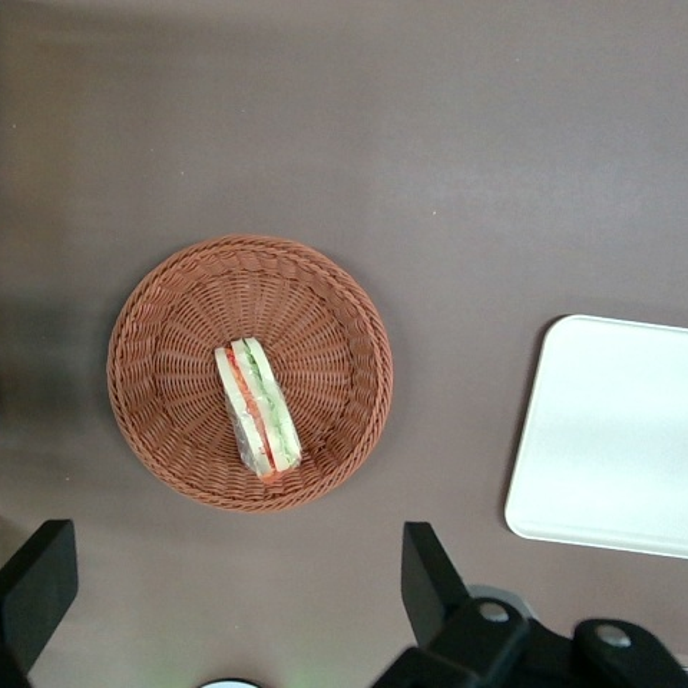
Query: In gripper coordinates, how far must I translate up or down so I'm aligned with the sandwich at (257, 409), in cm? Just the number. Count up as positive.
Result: -6.7
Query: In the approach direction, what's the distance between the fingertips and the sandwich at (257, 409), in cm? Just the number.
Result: 37.5
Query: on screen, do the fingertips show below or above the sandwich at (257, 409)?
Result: below
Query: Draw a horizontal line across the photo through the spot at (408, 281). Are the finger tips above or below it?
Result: below
